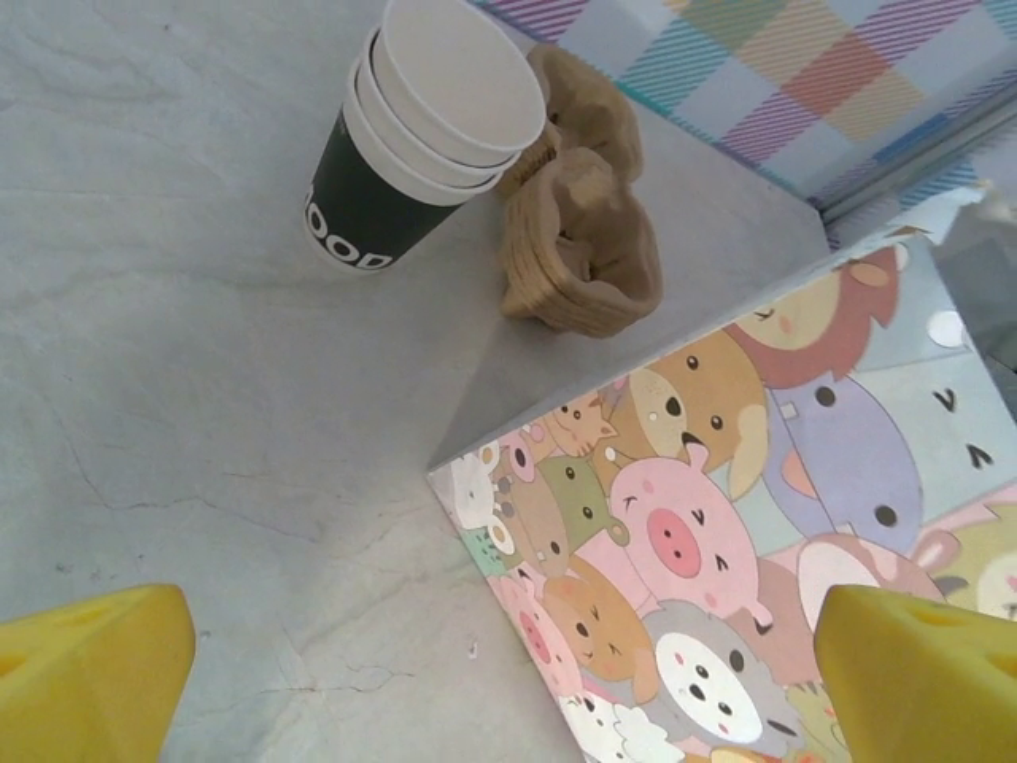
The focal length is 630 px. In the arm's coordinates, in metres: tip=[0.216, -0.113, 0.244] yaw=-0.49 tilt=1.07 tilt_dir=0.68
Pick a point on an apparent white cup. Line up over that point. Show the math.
Apparent white cup: pixel (456, 80)
Going straight down, the gripper lands at: (185, 682)
Gap right in the picture ≈ 0.033 m
Gap up in the picture ≈ 0.238 m
Picture right, in the arm's axes = (cos(yaw), sin(yaw)) = (cos(-0.49), sin(-0.49)) = (0.882, -0.471)
Picture up, in the arm's axes = (-sin(yaw), cos(yaw)) = (0.471, 0.882)
Move = gap right * picture right + gap up * picture up = 0.033 * (0.882, -0.471) + 0.238 * (0.471, 0.882) = (0.141, 0.194) m
Target = tip + move = (0.216, -0.113) + (0.141, 0.194) = (0.357, 0.081) m
Distance to move = sqrt(0.141^2 + 0.194^2) = 0.240 m
Lined up already (within 0.02 m)? 0.240 >= 0.02, so no
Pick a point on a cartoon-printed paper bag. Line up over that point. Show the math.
Cartoon-printed paper bag: pixel (661, 531)
Going straight down, the gripper lands at: (185, 682)
Gap right in the picture ≈ 0.128 m
Gap up in the picture ≈ 0.049 m
Picture right, in the arm's axes = (cos(yaw), sin(yaw)) = (cos(-0.49), sin(-0.49)) = (0.882, -0.471)
Picture up, in the arm's axes = (-sin(yaw), cos(yaw)) = (0.471, 0.882)
Move = gap right * picture right + gap up * picture up = 0.128 * (0.882, -0.471) + 0.049 * (0.471, 0.882) = (0.136, -0.017) m
Target = tip + move = (0.216, -0.113) + (0.136, -0.017) = (0.352, -0.130) m
Distance to move = sqrt(0.136^2 + (-0.017)^2) = 0.137 m
Lined up already (within 0.02 m)? 0.137 >= 0.02, so no
